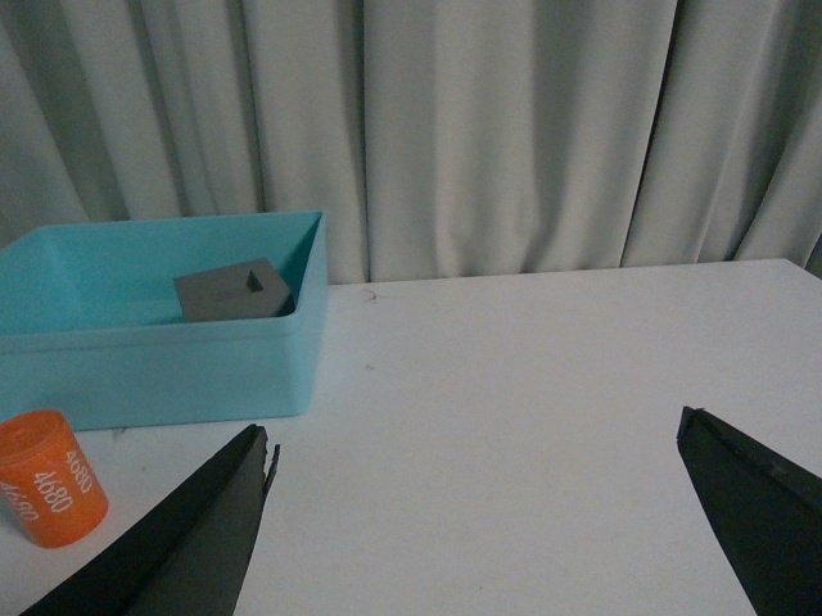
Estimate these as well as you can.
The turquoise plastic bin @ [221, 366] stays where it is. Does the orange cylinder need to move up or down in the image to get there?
Up.

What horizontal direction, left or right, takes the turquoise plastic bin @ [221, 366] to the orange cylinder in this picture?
Left.

